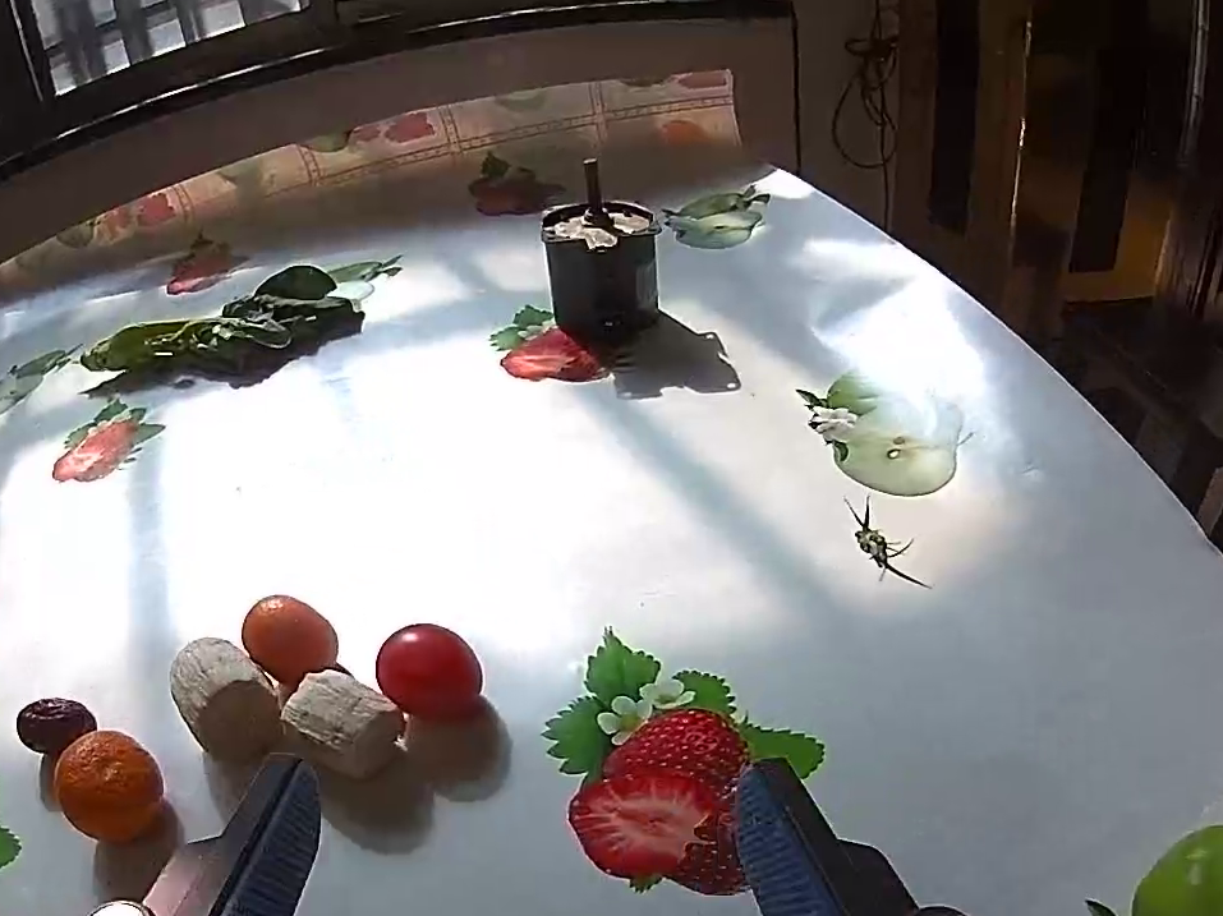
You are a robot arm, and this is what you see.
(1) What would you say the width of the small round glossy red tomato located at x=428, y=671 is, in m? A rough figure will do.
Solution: 0.03 m.
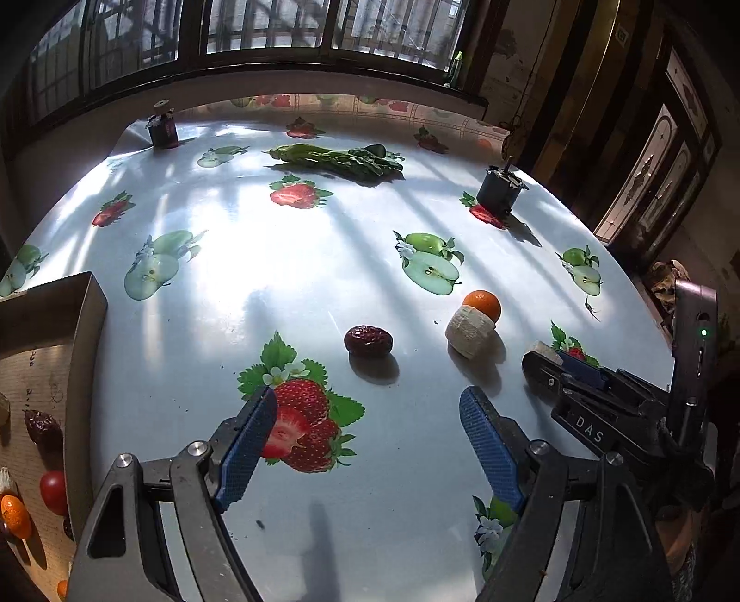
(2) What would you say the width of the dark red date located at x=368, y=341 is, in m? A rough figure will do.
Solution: 0.02 m.
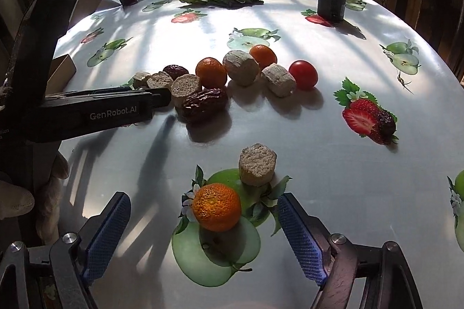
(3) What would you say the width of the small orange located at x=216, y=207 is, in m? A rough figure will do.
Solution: 0.03 m.
